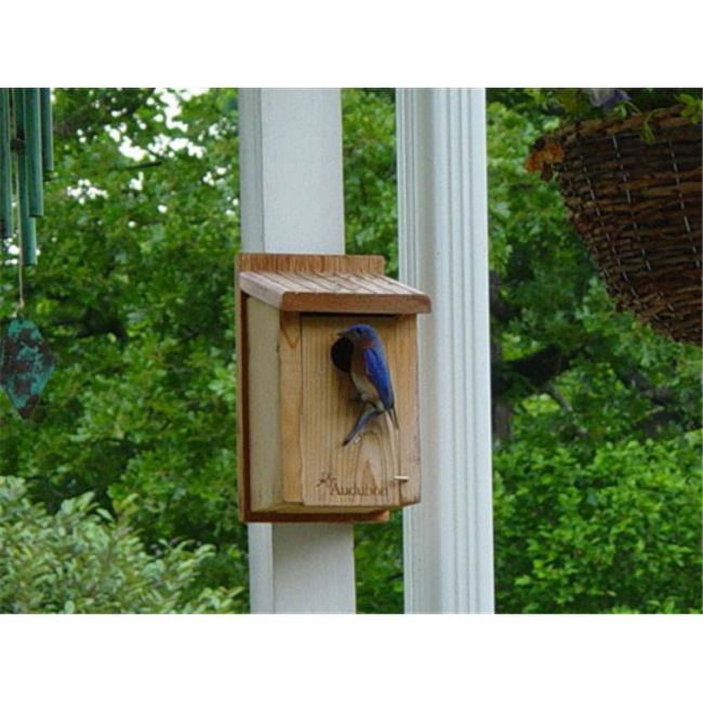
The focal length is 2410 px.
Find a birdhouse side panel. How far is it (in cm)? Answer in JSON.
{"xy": [265, 405], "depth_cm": 258.9}
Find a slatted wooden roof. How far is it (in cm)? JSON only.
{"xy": [330, 287], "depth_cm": 256.2}
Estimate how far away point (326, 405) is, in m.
2.54
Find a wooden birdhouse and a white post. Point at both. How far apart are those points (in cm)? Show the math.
Wooden birdhouse: pixel (323, 389), depth ≈ 253.9 cm
White post: pixel (295, 225), depth ≈ 264.9 cm
Offset in the image plane ≈ 18.1 cm
Depth offset = 264.9 − 253.9 = 11.0 cm
Straight-line distance = √(offset in the image plane² + depth offset²) = √(18.1² + 11.0²) = 21.2 cm
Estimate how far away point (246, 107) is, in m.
2.71
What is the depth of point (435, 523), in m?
2.72
